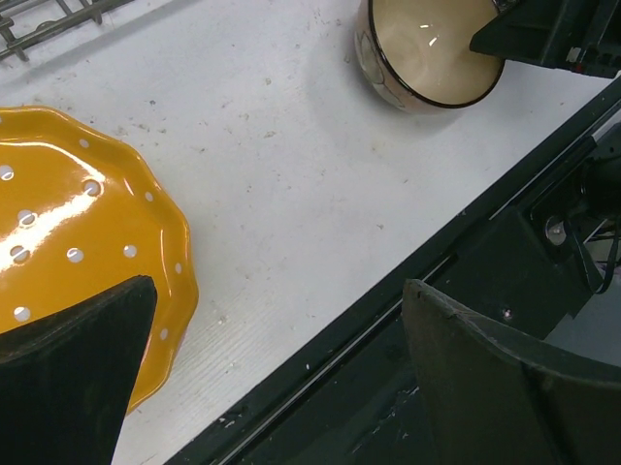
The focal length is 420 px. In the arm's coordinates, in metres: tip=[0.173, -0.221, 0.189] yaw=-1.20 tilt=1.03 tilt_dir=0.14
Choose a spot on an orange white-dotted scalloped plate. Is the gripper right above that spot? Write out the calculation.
Orange white-dotted scalloped plate: at (32, 215)
Spot straight below the gripper: (203, 281)
Offset right in the picture ≈ -0.105 m
Offset up in the picture ≈ 0.038 m
Picture right, in the arm's axes = (cos(yaw), sin(yaw)) = (cos(-1.20), sin(-1.20)) = (0.362, -0.932)
Picture up, in the arm's axes = (-sin(yaw), cos(yaw)) = (0.932, 0.362)
Move = offset right * picture right + offset up * picture up = -0.105 * (0.362, -0.932) + 0.038 * (0.932, 0.362) = (-0.003, 0.112) m
Goal = tip + move = (0.173, -0.221) + (-0.003, 0.112) = (0.170, -0.109) m
Distance to move = sqrt((-0.003)^2 + 0.112^2) = 0.112 m
Lined up (within 0.02 m)? 0.112 >= 0.02, so no
